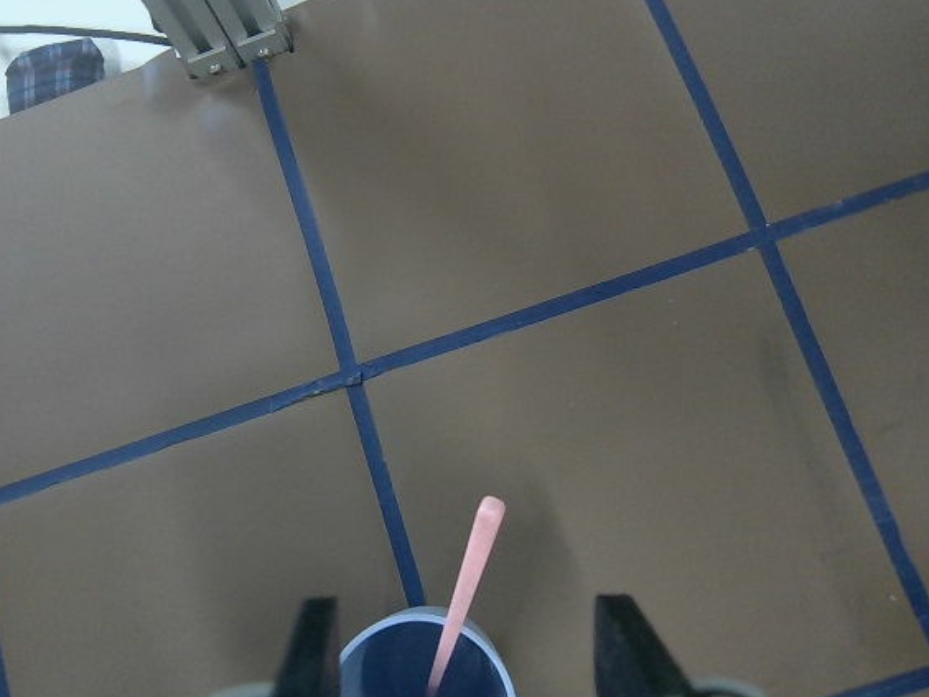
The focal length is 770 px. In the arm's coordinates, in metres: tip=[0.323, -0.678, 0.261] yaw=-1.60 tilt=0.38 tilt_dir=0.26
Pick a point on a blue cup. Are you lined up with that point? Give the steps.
Blue cup: at (384, 666)
Spot straight below the gripper: (491, 588)
Gap right in the picture ~ -0.056 m
Gap up in the picture ~ -0.037 m
Picture right, in the arm's axes = (cos(yaw), sin(yaw)) = (cos(-1.60), sin(-1.60)) = (-0.029, -1.000)
Picture up, in the arm's axes = (-sin(yaw), cos(yaw)) = (1.000, -0.029)
Move = gap right * picture right + gap up * picture up = -0.056 * (-0.029, -1.000) + (-0.037) * (1.000, -0.029) = (-0.035, 0.057) m
Target = tip + move = (0.323, -0.678) + (-0.035, 0.057) = (0.288, -0.621) m
Distance to move = sqrt((-0.035)**2 + 0.057**2) = 0.067 m
Lined up (within 0.02 m)? 0.067 >= 0.02, so no
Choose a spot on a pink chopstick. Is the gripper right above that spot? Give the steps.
Pink chopstick: at (491, 509)
Spot straight below the gripper: (491, 588)
Gap right in the picture ~ 0.005 m
Gap up in the picture ~ 0.030 m
Picture right, in the arm's axes = (cos(yaw), sin(yaw)) = (cos(-1.60), sin(-1.60)) = (-0.029, -1.000)
Picture up, in the arm's axes = (-sin(yaw), cos(yaw)) = (1.000, -0.029)
Move = gap right * picture right + gap up * picture up = 0.005 * (-0.029, -1.000) + 0.030 * (1.000, -0.029) = (0.030, -0.006) m
Target = tip + move = (0.323, -0.678) + (0.030, -0.006) = (0.353, -0.684) m
Distance to move = sqrt(0.030**2 + (-0.006)**2) = 0.031 m
Lined up (within 0.02 m)? 0.031 >= 0.02, so no
